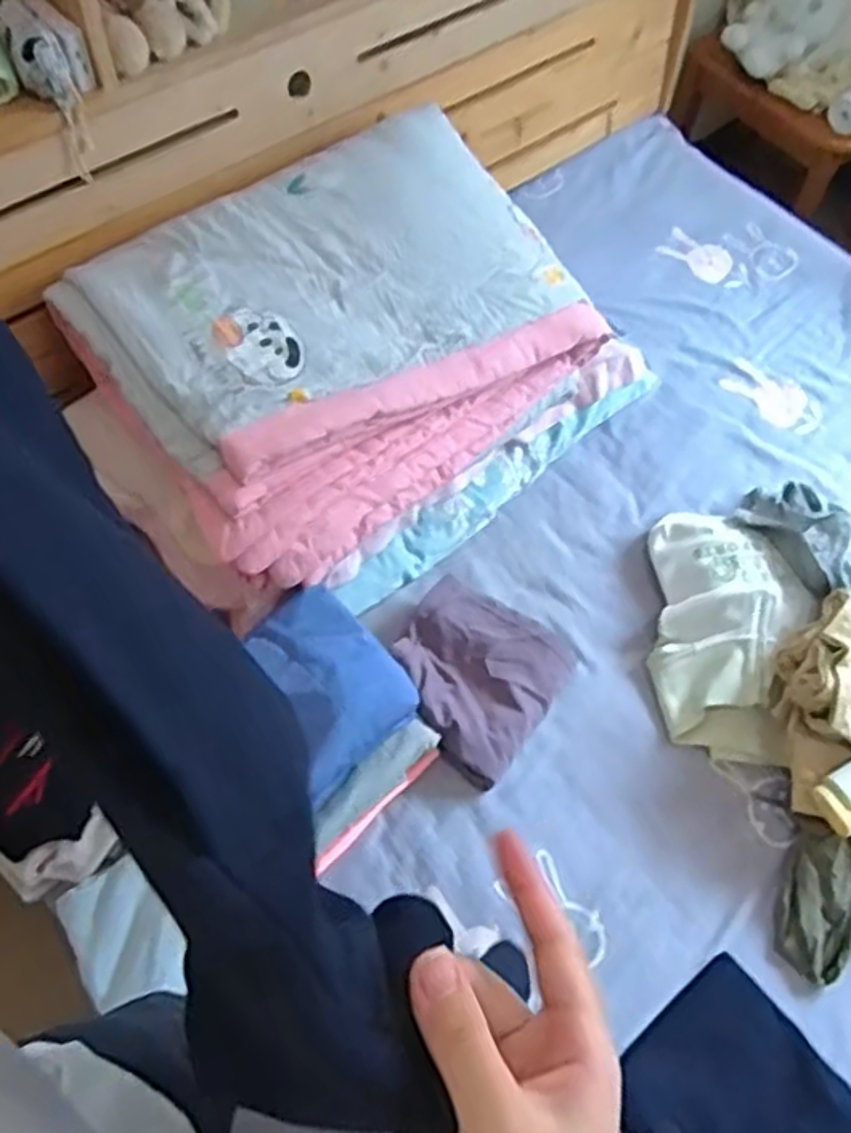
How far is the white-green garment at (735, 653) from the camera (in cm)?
109.8
